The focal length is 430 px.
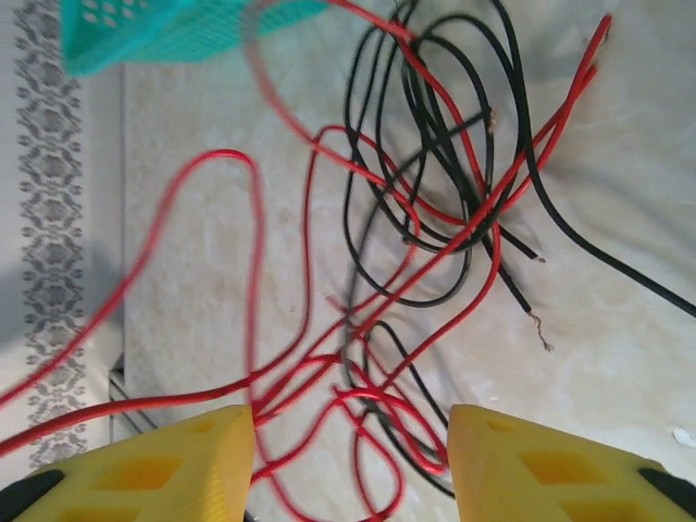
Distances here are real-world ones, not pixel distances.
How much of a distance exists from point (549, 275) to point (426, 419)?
10.4 cm

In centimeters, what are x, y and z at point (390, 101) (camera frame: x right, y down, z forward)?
(2.4, -9.3, 24.1)

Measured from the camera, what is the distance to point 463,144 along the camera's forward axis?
0.668 feet

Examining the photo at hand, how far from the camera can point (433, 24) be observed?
0.702 feet

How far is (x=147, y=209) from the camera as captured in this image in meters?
0.515

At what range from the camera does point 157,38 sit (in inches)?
10.10

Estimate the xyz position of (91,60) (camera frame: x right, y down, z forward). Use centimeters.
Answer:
(-17.8, -14.3, 29.4)

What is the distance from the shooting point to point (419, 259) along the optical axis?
0.232 m

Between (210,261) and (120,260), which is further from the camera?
(120,260)

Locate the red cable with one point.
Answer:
(256, 250)

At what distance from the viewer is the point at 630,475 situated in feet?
0.204

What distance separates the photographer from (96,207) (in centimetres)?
62.1

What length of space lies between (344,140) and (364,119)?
21mm

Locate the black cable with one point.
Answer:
(347, 219)

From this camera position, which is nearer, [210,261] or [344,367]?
[344,367]

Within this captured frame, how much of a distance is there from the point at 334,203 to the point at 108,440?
2.063 ft

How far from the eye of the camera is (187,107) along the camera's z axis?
42.5cm

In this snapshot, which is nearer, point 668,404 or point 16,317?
point 668,404

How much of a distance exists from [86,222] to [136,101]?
202 mm
